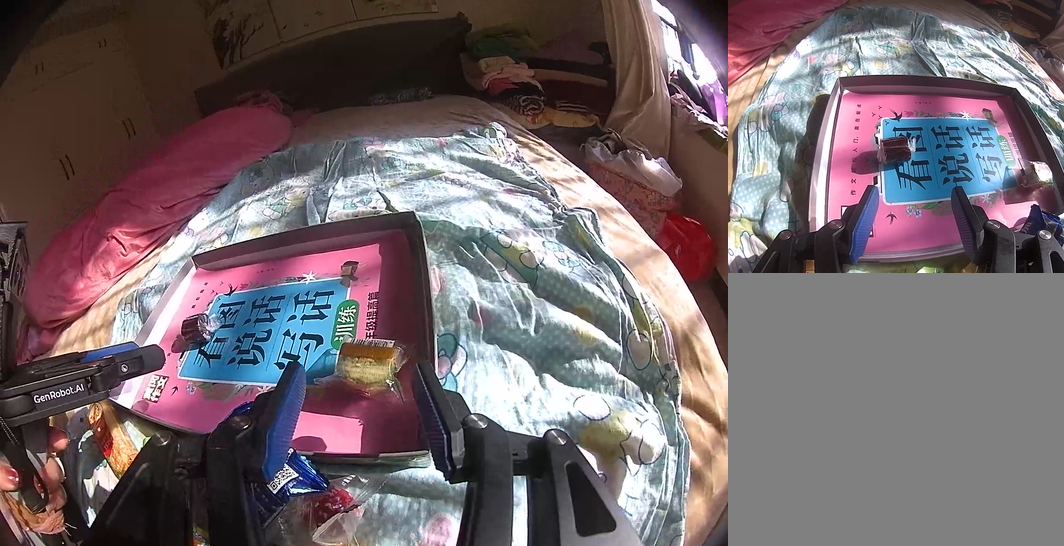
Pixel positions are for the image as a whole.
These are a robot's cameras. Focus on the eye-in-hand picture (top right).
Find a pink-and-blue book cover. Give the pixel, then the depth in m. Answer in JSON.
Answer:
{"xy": [949, 153], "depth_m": 0.209}

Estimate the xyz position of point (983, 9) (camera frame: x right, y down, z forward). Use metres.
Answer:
(0.682, -1.068, 1.089)

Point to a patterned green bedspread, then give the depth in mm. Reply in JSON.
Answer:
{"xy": [890, 40], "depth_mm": 388}

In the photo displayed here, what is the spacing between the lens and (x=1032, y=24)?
3.394ft

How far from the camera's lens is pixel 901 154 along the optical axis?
0.187 metres

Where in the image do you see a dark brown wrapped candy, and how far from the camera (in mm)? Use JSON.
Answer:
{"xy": [894, 150], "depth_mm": 187}

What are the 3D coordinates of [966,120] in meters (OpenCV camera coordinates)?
(0.101, -0.023, 0.244)

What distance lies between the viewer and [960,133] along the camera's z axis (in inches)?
8.99

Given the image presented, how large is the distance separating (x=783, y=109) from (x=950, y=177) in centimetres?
24.1

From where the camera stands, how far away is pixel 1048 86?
0.375 metres

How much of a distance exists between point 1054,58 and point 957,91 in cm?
140.2

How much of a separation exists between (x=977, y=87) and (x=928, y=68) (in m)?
0.101

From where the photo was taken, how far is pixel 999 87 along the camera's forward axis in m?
0.263

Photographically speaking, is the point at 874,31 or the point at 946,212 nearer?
the point at 946,212

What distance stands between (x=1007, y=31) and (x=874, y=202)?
1659 mm

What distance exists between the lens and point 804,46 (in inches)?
14.08

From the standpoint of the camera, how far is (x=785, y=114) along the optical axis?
8.45 inches

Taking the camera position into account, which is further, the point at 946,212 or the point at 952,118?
the point at 952,118

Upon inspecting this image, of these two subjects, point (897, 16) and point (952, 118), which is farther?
point (897, 16)

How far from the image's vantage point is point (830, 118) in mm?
213
